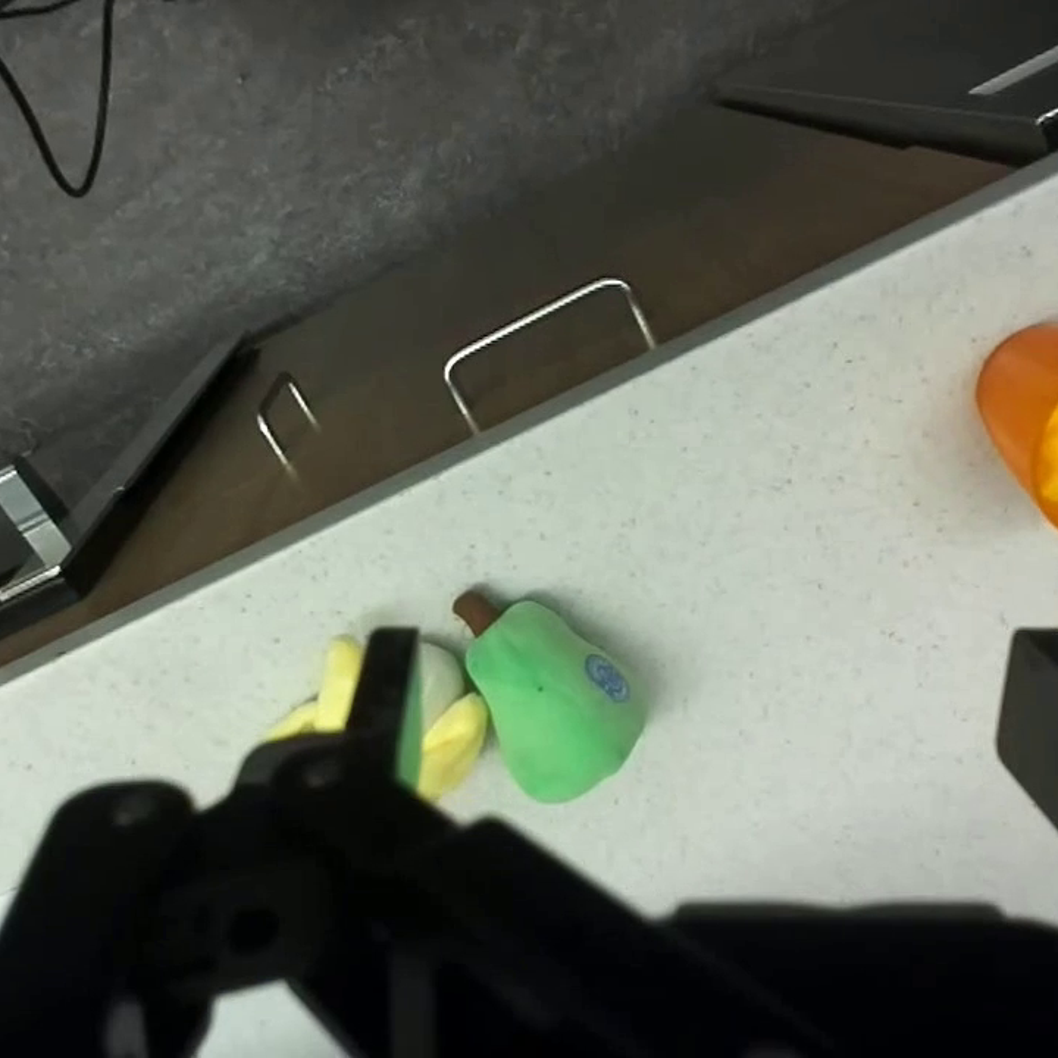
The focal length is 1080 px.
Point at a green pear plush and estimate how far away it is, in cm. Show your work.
Location: (557, 688)
Opposite edges: (520, 602), (596, 785)
Apparent span = sqrt((596 - 520)^2 + (785 - 602)^2) = 198 px
True span ≈ 8.3 cm
Depth = focal length * true span / apparent span = 1080 * 8.3 / 198 = 45.3 cm
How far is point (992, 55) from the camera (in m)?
0.605
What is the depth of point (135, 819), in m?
0.106
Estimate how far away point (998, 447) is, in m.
0.420
